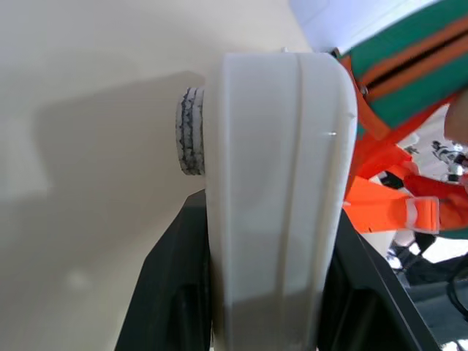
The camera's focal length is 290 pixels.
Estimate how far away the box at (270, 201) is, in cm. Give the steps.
Actual size ≈ 2.8 cm
Endpoints: (207, 201), (342, 201)
Size in the image = 342 - 207 = 135 px
Distance from the camera = focal length × actual size / size in the image = 290 × 2.8 / 135 = 6.0 cm
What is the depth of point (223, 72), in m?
0.061
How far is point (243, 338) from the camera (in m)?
0.064
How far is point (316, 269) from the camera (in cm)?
5.9
